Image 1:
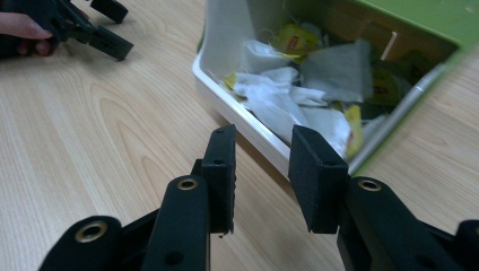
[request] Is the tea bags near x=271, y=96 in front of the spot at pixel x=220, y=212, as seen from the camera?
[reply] no
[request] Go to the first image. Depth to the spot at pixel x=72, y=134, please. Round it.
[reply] around 0.21 meters
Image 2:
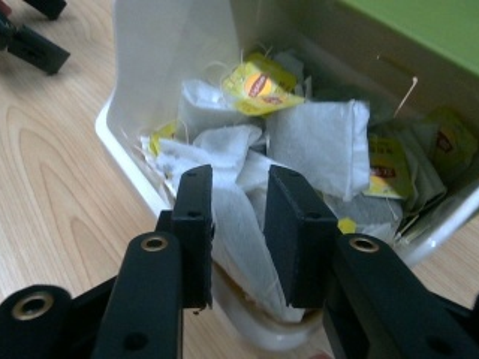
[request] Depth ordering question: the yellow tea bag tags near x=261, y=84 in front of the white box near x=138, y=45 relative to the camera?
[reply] no
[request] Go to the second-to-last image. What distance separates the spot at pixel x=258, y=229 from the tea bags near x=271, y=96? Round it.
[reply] around 0.09 meters
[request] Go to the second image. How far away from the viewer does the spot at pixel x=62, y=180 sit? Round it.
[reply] around 0.20 meters
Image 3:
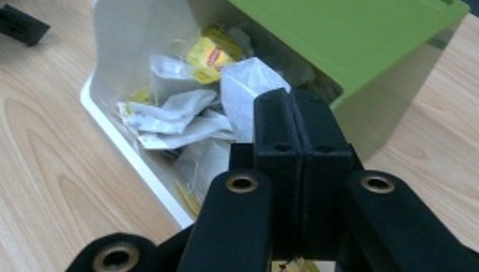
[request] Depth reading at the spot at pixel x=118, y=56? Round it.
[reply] around 0.24 meters
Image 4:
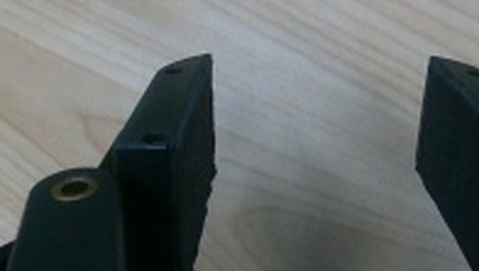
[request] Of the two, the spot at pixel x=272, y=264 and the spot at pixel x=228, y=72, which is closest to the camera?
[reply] the spot at pixel x=272, y=264
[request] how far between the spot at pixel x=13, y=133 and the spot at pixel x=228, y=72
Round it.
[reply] around 0.06 meters
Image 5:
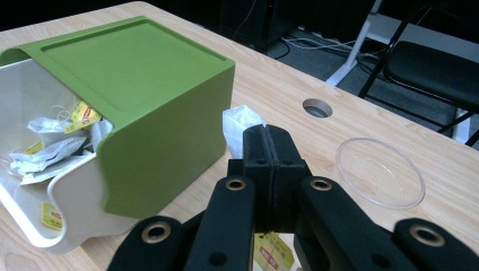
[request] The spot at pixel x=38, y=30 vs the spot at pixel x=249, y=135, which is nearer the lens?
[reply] the spot at pixel x=249, y=135
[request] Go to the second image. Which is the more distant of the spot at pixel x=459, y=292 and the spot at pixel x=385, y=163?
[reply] the spot at pixel x=459, y=292
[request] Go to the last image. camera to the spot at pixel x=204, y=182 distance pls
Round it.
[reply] around 0.28 meters
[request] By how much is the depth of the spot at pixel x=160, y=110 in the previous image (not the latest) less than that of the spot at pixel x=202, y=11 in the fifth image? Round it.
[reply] 1.56 meters
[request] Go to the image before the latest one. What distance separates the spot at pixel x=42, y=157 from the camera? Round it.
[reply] around 0.13 meters
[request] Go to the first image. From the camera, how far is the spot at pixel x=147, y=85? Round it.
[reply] around 0.26 meters
